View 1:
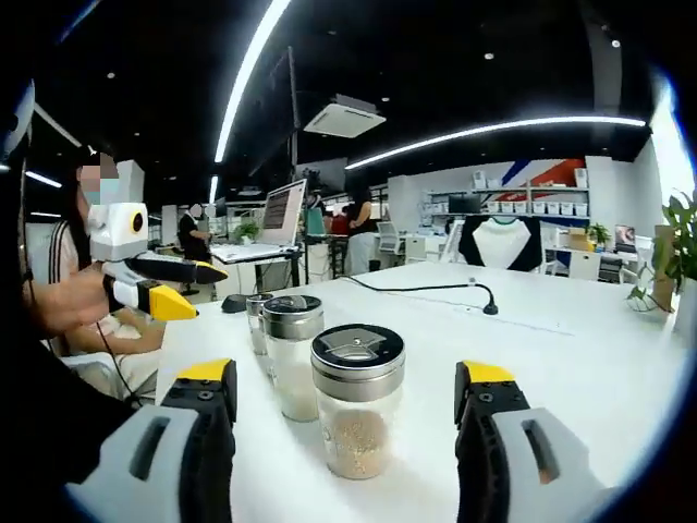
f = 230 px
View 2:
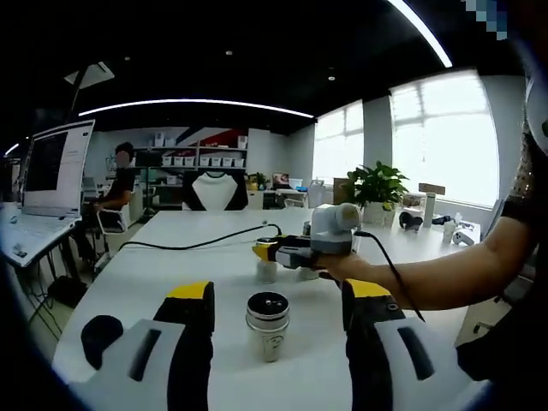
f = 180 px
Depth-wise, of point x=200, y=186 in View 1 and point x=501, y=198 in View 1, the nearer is point x=501, y=198 in View 1.
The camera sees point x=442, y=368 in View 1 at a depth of 0.3 m.
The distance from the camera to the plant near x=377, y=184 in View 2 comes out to 0.9 m.
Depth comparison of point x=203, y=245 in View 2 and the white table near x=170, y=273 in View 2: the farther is point x=203, y=245 in View 2.
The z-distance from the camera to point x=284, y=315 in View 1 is 0.2 m.
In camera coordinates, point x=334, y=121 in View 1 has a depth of 2.9 m.
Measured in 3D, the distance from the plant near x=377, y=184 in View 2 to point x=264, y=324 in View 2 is 1.0 m.
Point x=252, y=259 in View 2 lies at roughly 0.5 m from the camera.
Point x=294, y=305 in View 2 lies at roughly 0.3 m from the camera.
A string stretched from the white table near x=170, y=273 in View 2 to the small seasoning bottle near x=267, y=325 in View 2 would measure 0.3 m.
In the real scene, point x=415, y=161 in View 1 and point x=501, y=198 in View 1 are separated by 2.4 m, point to point.
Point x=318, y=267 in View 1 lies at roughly 2.2 m from the camera.
